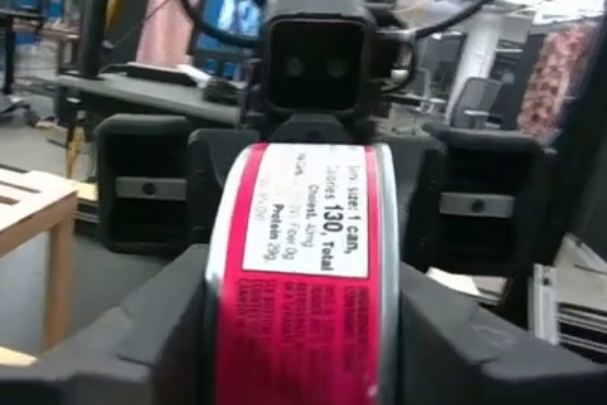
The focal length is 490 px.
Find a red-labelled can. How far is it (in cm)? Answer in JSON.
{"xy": [304, 244], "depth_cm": 8.6}
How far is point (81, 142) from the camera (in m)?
1.160
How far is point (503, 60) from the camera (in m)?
4.056
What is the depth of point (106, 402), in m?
0.044
